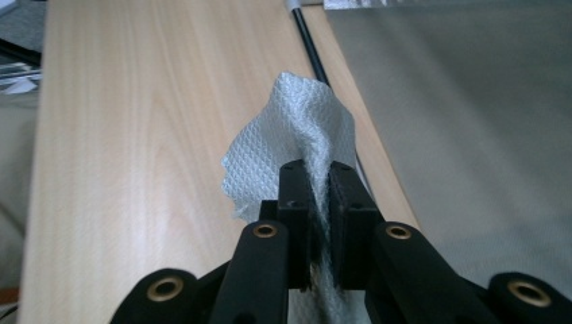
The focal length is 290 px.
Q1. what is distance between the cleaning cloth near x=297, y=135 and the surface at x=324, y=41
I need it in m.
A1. My estimate is 0.166 m.

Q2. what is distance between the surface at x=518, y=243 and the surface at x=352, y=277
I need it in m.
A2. My estimate is 0.133 m.

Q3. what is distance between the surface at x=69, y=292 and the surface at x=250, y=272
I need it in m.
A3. My estimate is 0.124 m.

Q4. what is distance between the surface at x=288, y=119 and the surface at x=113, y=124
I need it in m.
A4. My estimate is 0.137 m.

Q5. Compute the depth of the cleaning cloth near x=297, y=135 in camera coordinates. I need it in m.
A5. Its depth is about 0.095 m.

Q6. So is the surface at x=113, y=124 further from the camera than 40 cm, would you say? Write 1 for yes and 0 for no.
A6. 0

